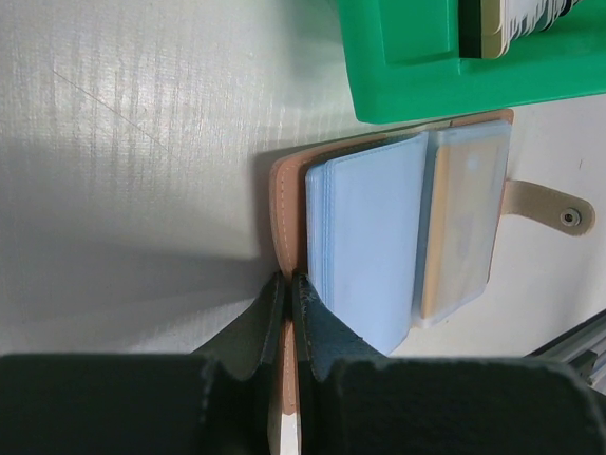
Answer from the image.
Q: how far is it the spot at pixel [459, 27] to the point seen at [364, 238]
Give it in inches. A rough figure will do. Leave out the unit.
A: 3
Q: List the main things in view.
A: black gripper, brown case with snap strap, green container, pale surface
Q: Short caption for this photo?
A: Gripper at a brown wallet-like case
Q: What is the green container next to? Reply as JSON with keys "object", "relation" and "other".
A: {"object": "green container", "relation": "next to", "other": "brown case with a snap strap"}
